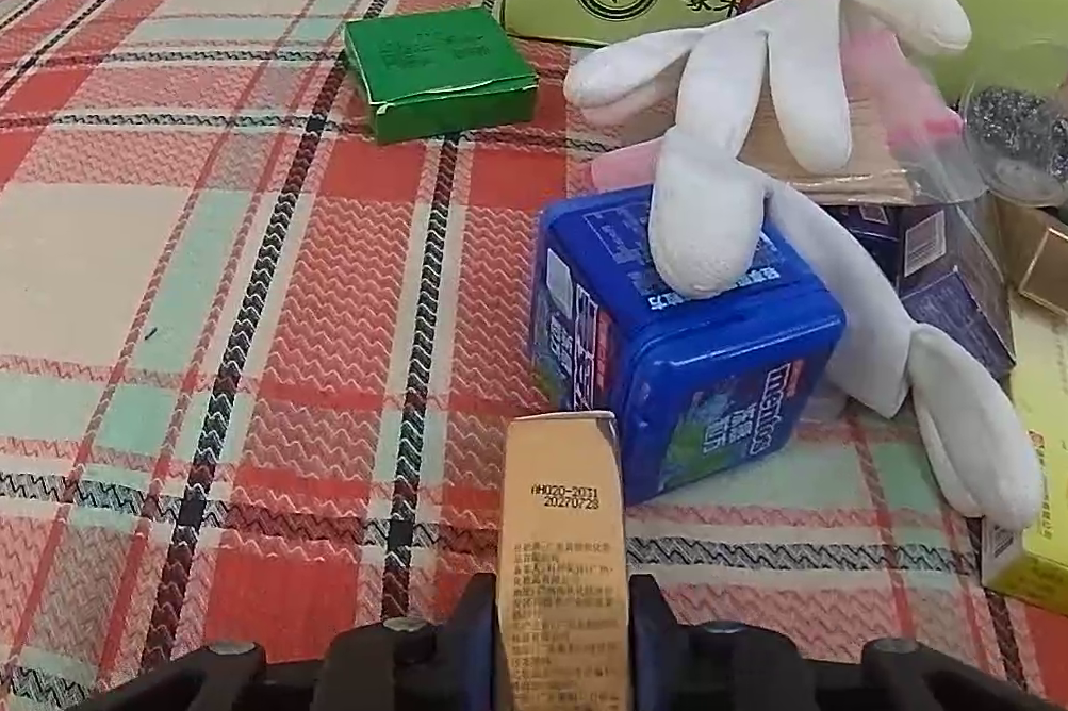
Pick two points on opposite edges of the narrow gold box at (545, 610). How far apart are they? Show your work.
Real size ≈ 2.1 cm
Edges: (496, 611), (628, 609)
Apparent size = √((628 - 496)² + (611 - 609)²) = 132 px
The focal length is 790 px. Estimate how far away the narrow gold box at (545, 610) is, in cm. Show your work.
Depth = focal length · real size / apparent size = 790 · 2.1 / 132 = 12.6 cm
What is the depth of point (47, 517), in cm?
15.9
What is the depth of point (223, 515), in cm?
17.0
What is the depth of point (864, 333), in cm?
19.2
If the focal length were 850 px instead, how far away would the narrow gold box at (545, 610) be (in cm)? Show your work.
Depth = focal length · real size / apparent size = 850 · 2.1 / 132 = 13.5 cm
